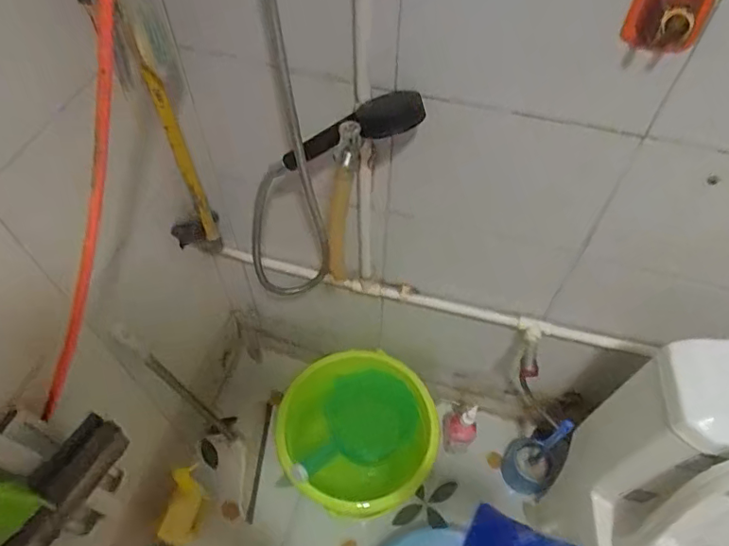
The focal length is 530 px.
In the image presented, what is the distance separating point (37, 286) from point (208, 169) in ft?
1.576

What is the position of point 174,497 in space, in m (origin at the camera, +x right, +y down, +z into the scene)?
(-0.379, 0.447, 1.055)

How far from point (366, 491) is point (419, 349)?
14.68 inches

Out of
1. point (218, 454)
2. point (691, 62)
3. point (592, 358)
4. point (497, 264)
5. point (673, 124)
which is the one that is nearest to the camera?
point (691, 62)

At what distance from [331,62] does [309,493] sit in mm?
833

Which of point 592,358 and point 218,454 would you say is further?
point 218,454

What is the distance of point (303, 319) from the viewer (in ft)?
4.474

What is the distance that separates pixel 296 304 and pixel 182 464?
44.2 centimetres

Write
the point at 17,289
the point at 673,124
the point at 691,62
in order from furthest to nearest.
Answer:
1. the point at 17,289
2. the point at 673,124
3. the point at 691,62

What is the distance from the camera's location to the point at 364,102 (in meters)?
0.712

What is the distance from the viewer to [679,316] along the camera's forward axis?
36.17 inches

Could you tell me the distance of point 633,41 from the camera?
570 mm

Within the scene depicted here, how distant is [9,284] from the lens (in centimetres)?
69.3

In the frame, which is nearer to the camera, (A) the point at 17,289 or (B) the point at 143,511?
(A) the point at 17,289

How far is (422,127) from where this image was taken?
0.740 metres

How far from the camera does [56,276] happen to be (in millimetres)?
703

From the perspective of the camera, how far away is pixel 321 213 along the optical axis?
88.7 centimetres

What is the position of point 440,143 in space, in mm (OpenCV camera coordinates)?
(107, -184, 752)

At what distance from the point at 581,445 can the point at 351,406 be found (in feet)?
1.524

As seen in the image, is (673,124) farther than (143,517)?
No

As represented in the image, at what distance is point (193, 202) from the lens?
3.309 ft

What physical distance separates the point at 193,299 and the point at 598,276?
903 mm

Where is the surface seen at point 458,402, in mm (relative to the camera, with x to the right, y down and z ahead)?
(251, 348, 1416)
